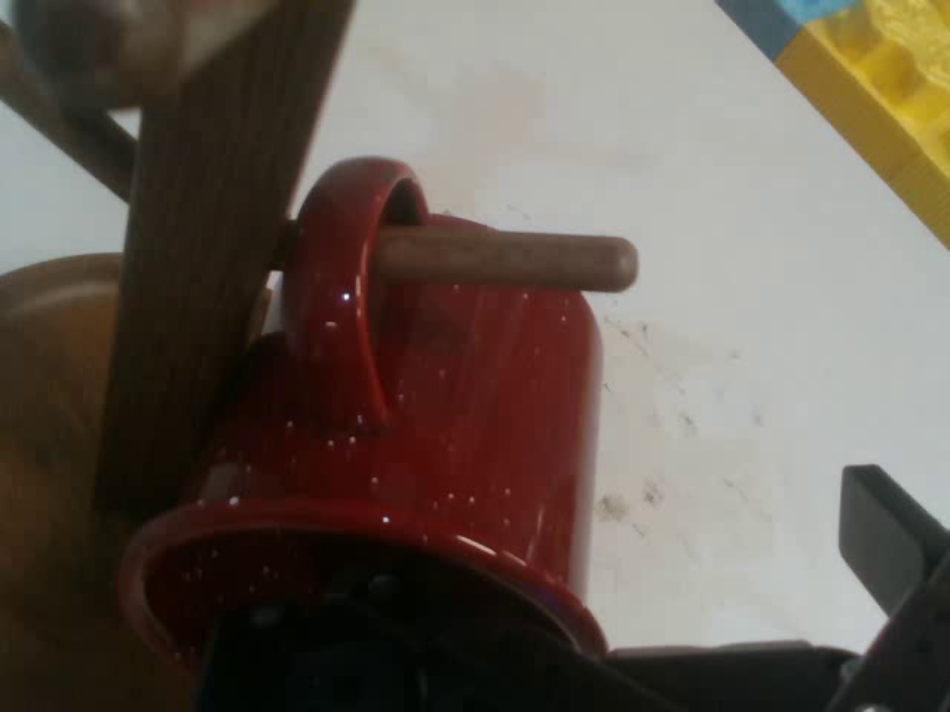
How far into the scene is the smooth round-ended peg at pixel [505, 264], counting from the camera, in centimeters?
14.8

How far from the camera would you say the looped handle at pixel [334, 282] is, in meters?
0.147

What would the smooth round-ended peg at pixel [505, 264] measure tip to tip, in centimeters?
4.3

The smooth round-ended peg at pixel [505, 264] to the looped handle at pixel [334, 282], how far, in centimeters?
2.8

